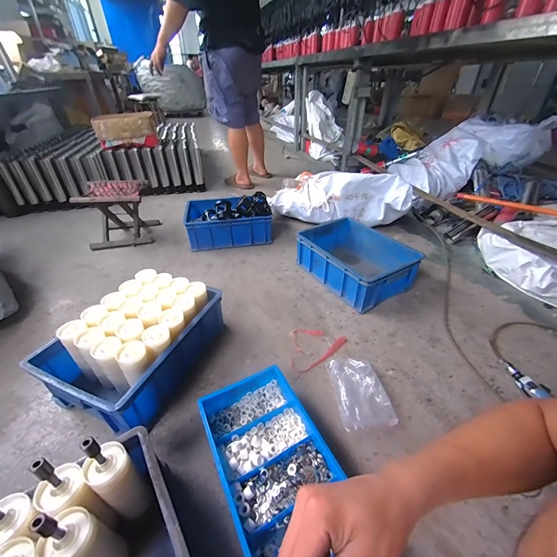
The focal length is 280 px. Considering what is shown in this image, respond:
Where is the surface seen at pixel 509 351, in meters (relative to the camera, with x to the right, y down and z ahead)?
(0.692, 0.220, 0.831)

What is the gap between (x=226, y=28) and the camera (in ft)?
5.114

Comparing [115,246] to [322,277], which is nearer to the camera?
[322,277]

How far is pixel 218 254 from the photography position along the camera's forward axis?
4.196 ft

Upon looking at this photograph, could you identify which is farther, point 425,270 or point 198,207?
point 198,207

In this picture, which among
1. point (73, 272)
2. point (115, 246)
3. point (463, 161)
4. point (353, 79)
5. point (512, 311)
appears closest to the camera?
point (512, 311)

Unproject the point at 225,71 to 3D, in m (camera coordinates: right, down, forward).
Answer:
(-0.307, -1.198, 1.603)

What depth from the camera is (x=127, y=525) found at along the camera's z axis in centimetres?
49.8

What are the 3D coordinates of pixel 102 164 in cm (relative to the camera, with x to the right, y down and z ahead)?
(-115.3, -75.0, 181.9)

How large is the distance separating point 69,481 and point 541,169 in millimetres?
2789

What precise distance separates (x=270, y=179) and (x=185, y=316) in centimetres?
171.7

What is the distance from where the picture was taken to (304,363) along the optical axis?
78.4cm

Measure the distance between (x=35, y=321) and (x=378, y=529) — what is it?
117.7 cm

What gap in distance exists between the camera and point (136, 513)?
1.662 ft

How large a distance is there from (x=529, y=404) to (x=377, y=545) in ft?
0.854

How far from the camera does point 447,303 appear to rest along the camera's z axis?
0.995m

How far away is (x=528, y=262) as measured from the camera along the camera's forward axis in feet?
3.347

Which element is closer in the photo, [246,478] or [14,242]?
[246,478]

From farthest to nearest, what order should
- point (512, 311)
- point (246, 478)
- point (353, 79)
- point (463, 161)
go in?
point (353, 79), point (463, 161), point (512, 311), point (246, 478)

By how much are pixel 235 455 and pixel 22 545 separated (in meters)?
0.315

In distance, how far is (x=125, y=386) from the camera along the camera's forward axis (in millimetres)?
685

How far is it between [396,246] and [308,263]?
0.347m

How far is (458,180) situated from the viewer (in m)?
1.559
